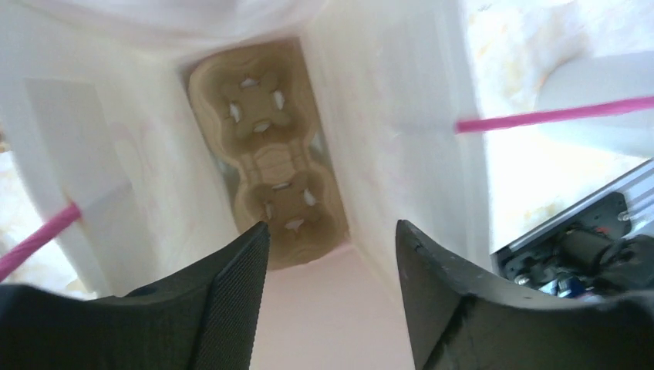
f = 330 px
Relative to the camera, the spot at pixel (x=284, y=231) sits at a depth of 37.8 centimetres.
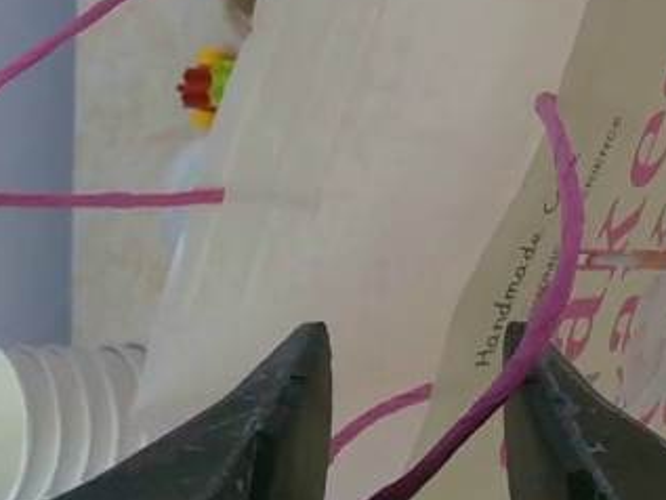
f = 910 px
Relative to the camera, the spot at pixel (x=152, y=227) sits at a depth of 80.1 centimetres.
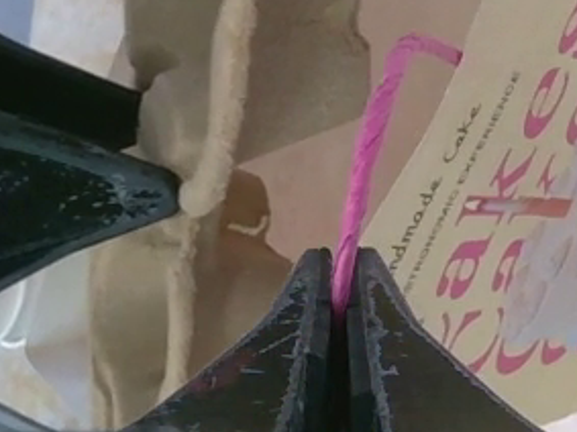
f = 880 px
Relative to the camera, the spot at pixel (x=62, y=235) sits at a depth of 21.4 centimetres.
